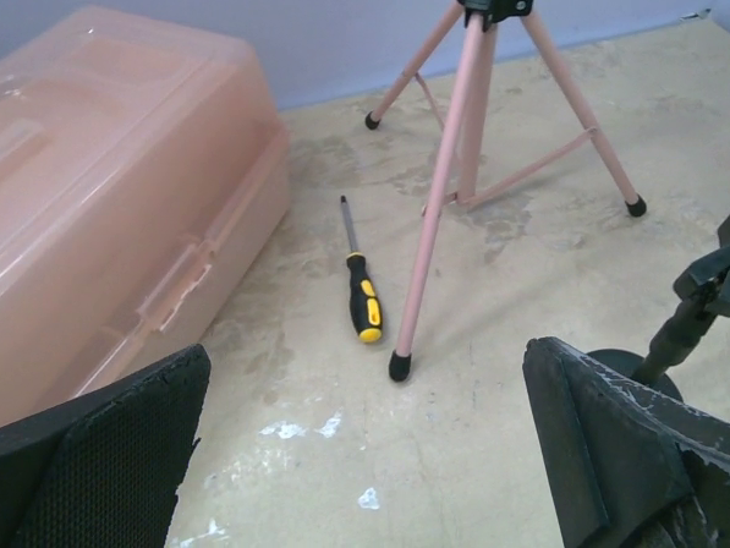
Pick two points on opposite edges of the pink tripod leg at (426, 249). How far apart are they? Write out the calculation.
Physical size ≈ 30.8 cm
Opposite edges: (396, 381), (480, 15)
Size in the image = sqrt((480 - 396)^2 + (381 - 15)^2) = 376 px
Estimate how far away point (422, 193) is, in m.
0.628
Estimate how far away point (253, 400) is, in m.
0.472
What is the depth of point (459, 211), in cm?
61.0
